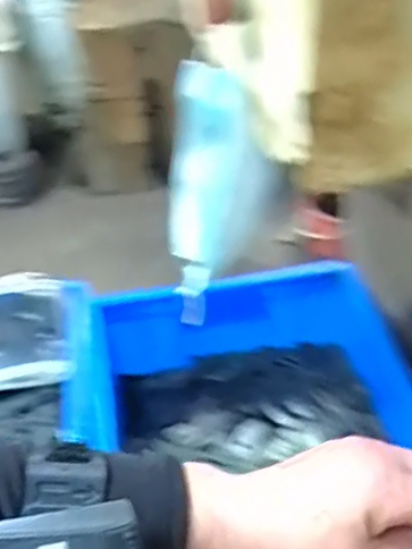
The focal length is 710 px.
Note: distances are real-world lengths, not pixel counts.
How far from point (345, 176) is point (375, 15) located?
94 millimetres

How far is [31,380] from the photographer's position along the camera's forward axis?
0.757 meters

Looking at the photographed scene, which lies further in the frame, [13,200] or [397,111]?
[13,200]

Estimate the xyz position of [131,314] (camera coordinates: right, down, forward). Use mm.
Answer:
(-84, 45, 792)

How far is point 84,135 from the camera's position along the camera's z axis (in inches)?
85.20

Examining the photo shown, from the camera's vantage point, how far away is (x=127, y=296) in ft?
2.540

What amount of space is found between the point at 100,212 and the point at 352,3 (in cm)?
189.3

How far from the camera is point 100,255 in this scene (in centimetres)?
222.6

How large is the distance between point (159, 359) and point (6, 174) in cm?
155.1

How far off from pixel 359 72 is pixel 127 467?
24.1 centimetres

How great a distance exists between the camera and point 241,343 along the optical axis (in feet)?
2.706

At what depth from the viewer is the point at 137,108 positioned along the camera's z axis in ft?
6.865

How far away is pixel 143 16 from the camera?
6.624 ft

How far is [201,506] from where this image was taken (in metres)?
0.339

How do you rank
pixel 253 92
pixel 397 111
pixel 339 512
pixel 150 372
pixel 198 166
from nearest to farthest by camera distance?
pixel 339 512
pixel 397 111
pixel 253 92
pixel 198 166
pixel 150 372

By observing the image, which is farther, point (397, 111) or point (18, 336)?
point (18, 336)

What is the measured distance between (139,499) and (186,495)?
0.024m

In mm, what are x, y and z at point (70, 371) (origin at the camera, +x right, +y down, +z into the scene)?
(-147, 106, 773)

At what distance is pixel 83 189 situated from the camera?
2.251 meters

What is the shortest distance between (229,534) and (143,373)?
50.6cm

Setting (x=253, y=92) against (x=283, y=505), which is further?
(x=253, y=92)

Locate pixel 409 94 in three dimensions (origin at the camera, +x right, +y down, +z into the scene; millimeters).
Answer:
(115, -101, 402)

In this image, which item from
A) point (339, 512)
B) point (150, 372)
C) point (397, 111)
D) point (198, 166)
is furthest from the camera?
point (150, 372)
